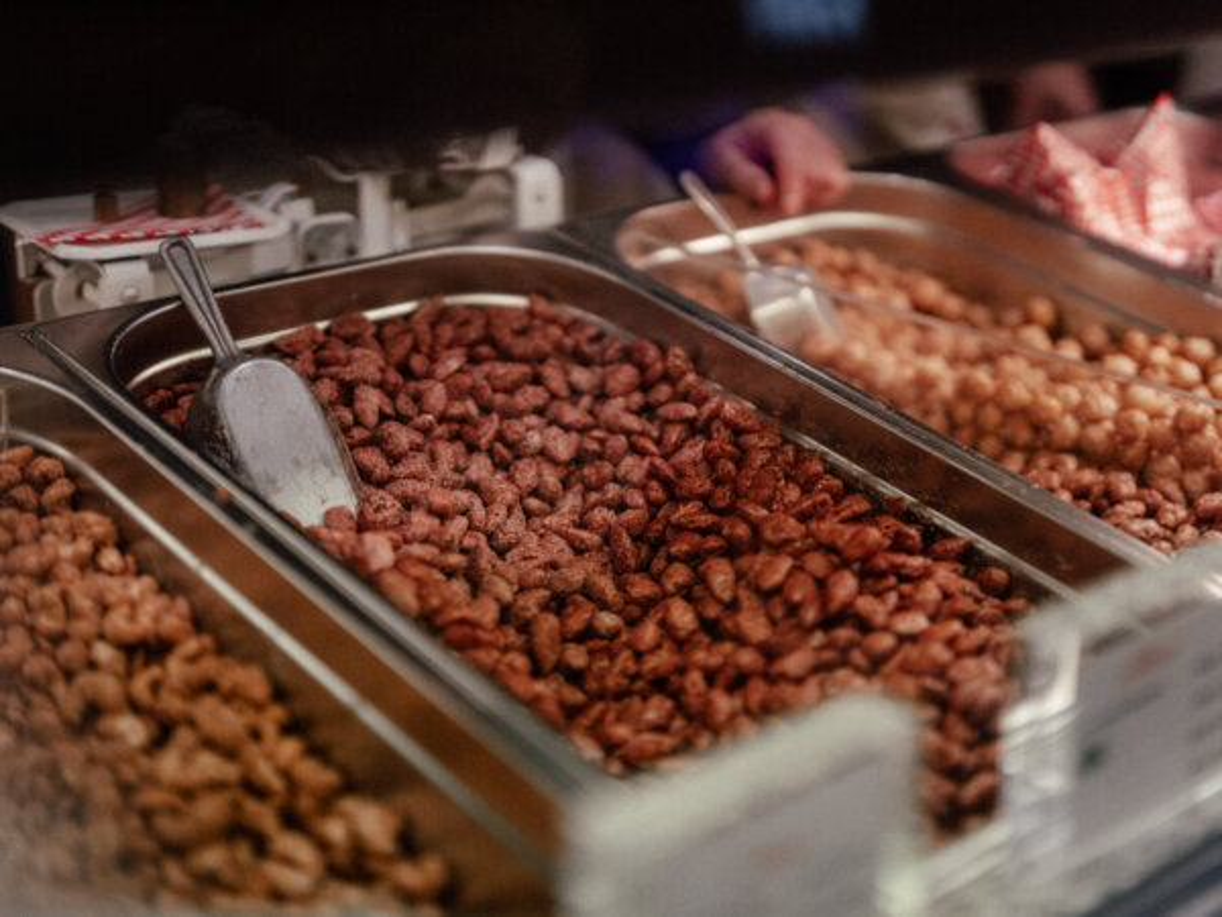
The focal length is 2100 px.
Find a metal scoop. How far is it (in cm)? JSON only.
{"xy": [261, 412], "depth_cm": 87.9}
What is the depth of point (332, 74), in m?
0.744
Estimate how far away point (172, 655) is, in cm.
77.6
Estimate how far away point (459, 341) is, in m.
1.004
